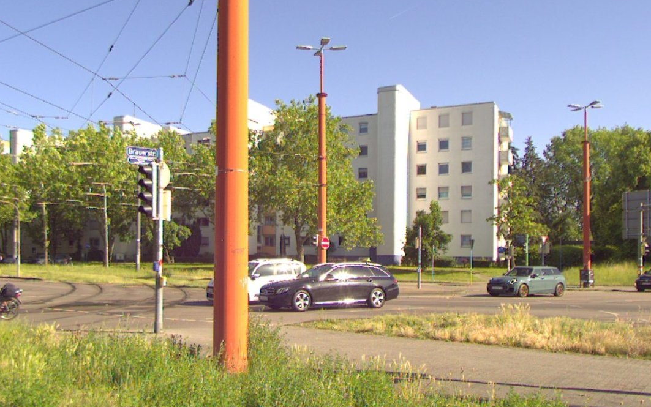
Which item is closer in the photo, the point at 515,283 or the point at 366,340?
the point at 366,340

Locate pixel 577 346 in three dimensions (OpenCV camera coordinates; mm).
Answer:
(4321, 2401, 10784)

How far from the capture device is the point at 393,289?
20.8 metres

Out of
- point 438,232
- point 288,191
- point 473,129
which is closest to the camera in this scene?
point 288,191

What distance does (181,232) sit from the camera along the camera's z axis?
74.7 m

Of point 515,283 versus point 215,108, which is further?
point 515,283

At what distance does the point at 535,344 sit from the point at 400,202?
62398 mm

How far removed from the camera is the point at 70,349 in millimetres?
7602

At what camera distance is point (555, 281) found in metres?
30.8

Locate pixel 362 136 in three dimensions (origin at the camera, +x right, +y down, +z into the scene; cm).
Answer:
(458, -809, 7827)

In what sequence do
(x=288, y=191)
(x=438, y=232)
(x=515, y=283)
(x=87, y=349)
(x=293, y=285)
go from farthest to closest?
(x=438, y=232)
(x=288, y=191)
(x=515, y=283)
(x=293, y=285)
(x=87, y=349)

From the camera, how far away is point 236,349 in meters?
7.29

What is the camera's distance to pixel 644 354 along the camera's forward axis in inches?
397

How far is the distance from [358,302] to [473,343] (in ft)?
31.3

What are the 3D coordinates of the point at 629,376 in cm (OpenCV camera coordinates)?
(389, 216, 805)

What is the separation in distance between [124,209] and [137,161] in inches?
2487

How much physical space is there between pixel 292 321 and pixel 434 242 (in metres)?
49.3

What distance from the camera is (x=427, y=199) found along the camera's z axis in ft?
206

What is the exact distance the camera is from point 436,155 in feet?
245

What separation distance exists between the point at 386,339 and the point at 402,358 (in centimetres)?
200

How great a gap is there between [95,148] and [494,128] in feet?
153

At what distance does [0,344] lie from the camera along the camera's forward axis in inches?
336

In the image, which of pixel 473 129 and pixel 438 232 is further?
pixel 473 129
